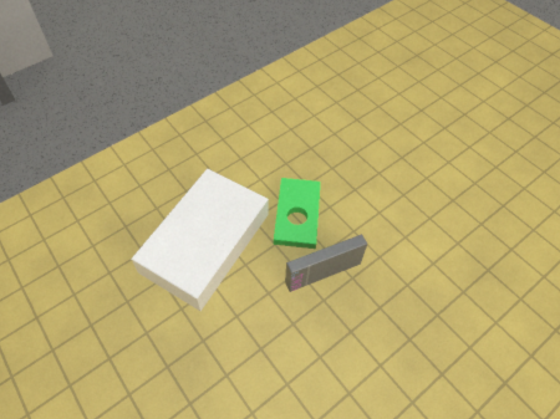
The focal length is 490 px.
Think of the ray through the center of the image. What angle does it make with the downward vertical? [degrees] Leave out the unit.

32

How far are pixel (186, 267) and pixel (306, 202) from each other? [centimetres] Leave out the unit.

13

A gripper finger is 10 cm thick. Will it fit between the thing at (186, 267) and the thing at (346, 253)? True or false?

False.

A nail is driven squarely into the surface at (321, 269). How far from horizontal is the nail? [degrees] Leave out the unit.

0

